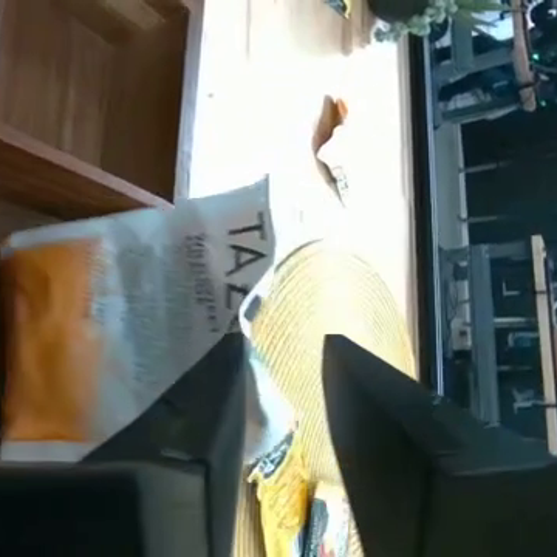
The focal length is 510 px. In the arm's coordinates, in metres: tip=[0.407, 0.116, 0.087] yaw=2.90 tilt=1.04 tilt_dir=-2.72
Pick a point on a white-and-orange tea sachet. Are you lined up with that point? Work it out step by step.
White-and-orange tea sachet: pixel (118, 334)
Spot straight below the gripper: (35, 365)
Gap right in the image ~ -0.012 m (measured parallel to the ground, though from here the point appears right of the landing spot)
Gap up in the image ~ 0.007 m
Image right, in the arm's axes = (cos(yaw), sin(yaw)) = (cos(2.90), sin(2.90)) = (-0.971, 0.239)
Image up, in the arm's axes = (-sin(yaw), cos(yaw)) = (-0.239, -0.971)
Move = gap right * image right + gap up * image up = -0.012 * (-0.971, 0.239) + 0.007 * (-0.239, -0.971) = (0.010, -0.010) m
New position = tip + move = (0.407, 0.116) + (0.010, -0.010) = (0.417, 0.106) m
Distance to move = sqrt(0.010**2 + (-0.010)**2) = 0.014 m
Lined up (within 0.02 m)? 0.014 < 0.02, so yes
